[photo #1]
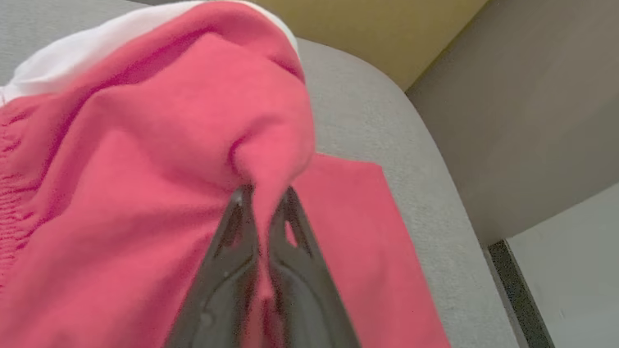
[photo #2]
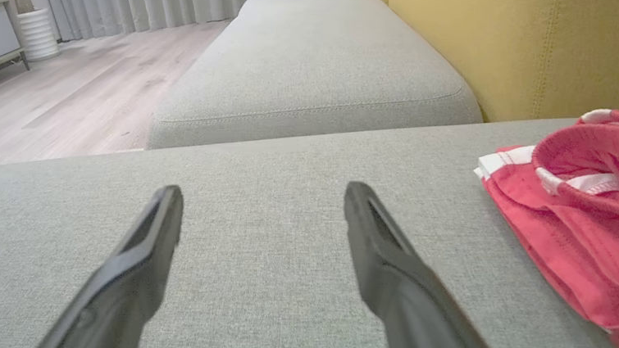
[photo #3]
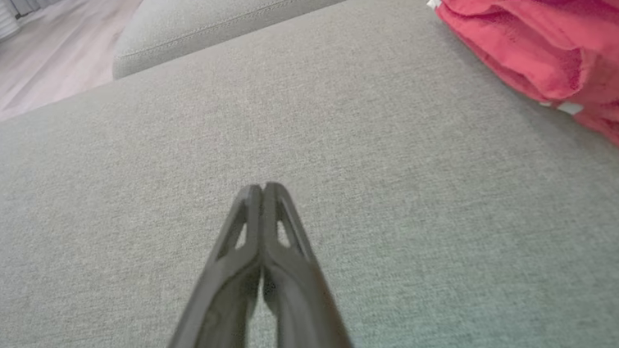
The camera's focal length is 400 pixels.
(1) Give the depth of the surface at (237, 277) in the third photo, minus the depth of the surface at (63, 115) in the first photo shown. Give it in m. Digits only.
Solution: -0.041
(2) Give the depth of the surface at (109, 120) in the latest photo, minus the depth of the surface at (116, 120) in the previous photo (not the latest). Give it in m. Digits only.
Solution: -1.293
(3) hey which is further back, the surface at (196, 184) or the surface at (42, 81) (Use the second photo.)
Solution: surface at (42, 81)
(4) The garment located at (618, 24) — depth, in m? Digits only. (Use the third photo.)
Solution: 0.182
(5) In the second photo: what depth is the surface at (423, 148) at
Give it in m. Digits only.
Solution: 0.399
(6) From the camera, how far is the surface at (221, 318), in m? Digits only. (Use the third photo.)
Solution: 0.067
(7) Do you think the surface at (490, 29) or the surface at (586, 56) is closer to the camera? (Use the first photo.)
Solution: surface at (586, 56)
